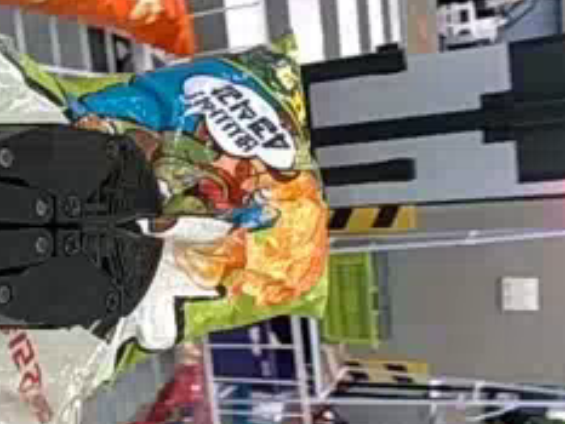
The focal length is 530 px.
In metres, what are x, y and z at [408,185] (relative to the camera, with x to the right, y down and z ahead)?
(0.497, -0.104, 2.027)

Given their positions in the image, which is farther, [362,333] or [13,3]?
[362,333]

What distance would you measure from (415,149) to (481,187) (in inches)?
11.50

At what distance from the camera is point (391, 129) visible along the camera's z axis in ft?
4.057

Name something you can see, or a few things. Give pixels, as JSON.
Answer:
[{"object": "green snack bag", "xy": [280, 253]}]

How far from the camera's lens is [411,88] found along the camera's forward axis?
2.012m

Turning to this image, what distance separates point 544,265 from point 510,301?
0.182 m

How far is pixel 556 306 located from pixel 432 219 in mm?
549

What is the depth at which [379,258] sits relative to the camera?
1838 mm

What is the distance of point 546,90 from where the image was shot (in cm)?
110.0

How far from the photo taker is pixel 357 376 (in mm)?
2120

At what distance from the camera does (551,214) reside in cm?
180.8

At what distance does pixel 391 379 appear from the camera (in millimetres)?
2070

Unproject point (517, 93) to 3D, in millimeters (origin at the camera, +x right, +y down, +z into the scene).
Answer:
(521, -264, 1119)

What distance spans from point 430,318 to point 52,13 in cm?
192.7

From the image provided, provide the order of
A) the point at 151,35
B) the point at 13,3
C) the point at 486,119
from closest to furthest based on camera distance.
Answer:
the point at 13,3 < the point at 151,35 < the point at 486,119

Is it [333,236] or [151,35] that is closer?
[151,35]

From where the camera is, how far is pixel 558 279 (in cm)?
178.2
